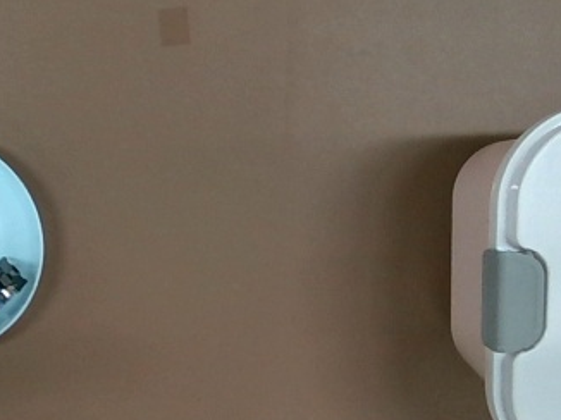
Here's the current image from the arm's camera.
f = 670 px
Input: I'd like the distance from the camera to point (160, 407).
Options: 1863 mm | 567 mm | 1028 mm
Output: 567 mm
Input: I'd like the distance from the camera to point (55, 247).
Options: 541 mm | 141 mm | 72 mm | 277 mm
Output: 541 mm
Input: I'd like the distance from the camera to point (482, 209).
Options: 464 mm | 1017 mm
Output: 464 mm
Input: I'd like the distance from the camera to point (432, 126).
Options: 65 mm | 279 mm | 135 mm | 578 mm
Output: 578 mm
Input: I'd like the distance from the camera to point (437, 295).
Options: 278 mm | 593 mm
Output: 593 mm
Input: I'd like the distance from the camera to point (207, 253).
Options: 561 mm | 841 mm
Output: 561 mm
